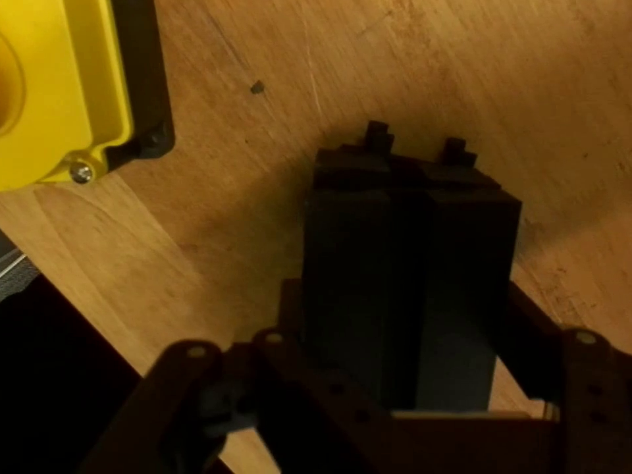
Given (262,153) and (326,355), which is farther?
(262,153)

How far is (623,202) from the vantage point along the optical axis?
0.222 meters

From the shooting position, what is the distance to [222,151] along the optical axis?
8.73 inches

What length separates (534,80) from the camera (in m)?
0.205

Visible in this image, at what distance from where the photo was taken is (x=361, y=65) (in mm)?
205

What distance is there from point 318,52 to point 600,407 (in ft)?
0.546

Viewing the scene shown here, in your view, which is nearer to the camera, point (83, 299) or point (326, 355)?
point (326, 355)

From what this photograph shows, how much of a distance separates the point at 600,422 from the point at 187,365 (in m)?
0.081

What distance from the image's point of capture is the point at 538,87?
206mm

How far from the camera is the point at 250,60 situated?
20.7cm

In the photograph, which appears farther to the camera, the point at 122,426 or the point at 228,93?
the point at 228,93

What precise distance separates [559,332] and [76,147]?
0.502ft

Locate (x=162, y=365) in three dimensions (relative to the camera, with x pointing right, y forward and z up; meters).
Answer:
(-0.035, 0.108, -0.029)

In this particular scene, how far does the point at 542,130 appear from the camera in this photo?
0.212 metres

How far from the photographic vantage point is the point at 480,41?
0.200 meters

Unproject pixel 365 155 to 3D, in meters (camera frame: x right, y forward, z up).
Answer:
(0.019, 0.190, 0.032)

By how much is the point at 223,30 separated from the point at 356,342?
141mm
